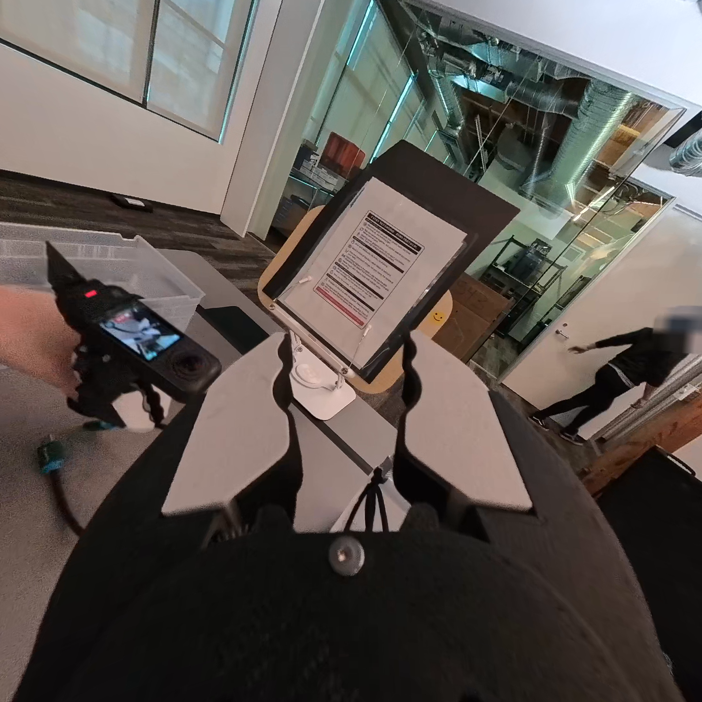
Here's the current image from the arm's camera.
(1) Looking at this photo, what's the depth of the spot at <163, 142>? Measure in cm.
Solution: Roughly 257.8 cm from the viewpoint.
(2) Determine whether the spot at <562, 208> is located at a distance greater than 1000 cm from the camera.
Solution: No.
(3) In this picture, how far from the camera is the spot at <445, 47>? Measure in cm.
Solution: Its depth is about 333.4 cm.
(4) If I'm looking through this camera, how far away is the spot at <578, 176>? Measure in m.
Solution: It's about 4.512 m away.
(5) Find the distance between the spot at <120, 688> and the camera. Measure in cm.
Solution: It's about 3.8 cm away.
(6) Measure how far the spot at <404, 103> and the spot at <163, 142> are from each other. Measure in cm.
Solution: Straight line: 409.8 cm.
